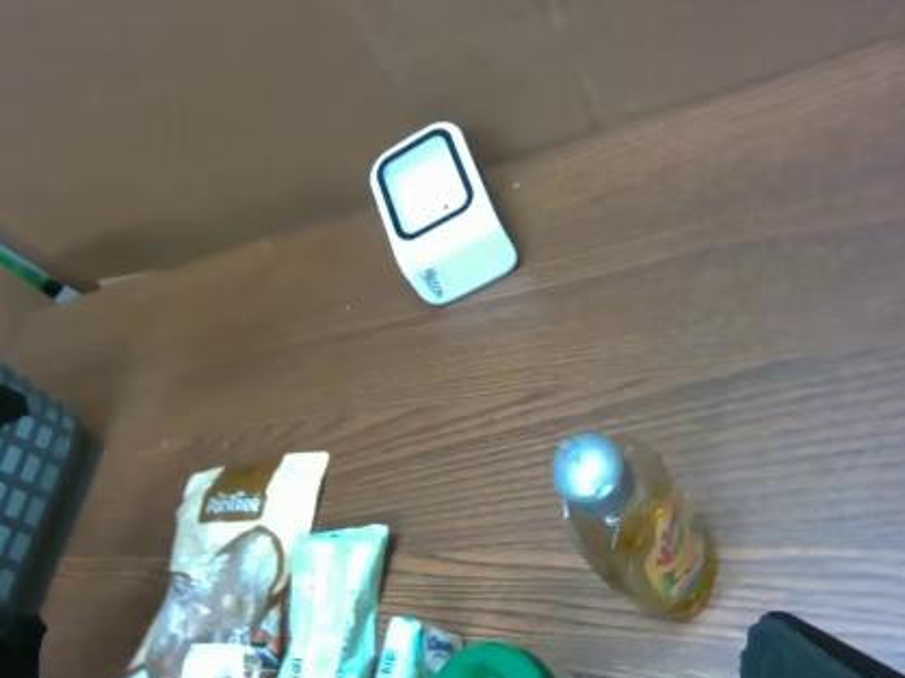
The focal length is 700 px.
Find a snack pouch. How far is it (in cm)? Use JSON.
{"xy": [336, 577], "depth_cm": 49.3}
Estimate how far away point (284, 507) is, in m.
0.57
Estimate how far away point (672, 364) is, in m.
0.47
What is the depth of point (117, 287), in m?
0.95
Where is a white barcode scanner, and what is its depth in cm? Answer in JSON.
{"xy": [451, 245], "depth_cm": 55.8}
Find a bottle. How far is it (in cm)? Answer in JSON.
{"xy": [639, 529], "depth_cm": 30.5}
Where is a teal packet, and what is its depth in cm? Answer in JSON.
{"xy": [418, 648], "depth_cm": 41.3}
